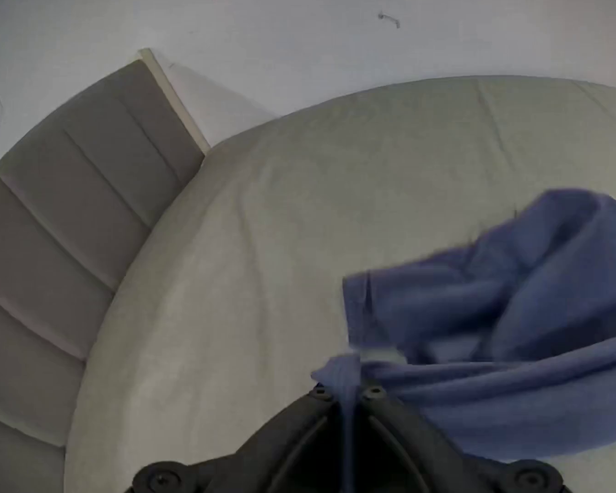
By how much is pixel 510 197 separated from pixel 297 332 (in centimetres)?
23.9

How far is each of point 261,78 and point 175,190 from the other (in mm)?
357

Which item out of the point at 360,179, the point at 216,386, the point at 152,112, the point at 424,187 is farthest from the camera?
the point at 152,112

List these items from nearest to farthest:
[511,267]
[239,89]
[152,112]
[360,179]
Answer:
[511,267] < [360,179] < [152,112] < [239,89]

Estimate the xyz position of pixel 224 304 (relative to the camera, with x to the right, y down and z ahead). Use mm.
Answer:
(-89, 59, 261)

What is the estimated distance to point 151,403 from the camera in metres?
0.215

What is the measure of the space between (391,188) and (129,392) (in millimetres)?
394

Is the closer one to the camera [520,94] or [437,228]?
[437,228]

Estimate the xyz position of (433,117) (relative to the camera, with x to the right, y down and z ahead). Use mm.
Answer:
(193, -213, 355)

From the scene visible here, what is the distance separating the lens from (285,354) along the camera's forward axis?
195mm

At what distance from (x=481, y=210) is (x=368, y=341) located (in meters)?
0.162

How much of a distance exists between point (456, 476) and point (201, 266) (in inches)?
13.32

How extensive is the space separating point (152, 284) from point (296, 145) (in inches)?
13.33

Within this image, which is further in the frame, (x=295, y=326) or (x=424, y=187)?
(x=424, y=187)

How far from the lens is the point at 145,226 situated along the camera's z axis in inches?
20.21

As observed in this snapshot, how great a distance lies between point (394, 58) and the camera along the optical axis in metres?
0.494

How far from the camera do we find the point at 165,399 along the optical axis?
211 mm

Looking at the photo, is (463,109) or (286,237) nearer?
(286,237)

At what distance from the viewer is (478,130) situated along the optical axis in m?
0.291

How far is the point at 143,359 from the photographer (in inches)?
10.40

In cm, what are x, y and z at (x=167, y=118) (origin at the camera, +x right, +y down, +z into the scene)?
(-38.7, -34.7, 59.4)

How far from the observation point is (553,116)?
0.848ft

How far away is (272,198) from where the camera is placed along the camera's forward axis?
358mm
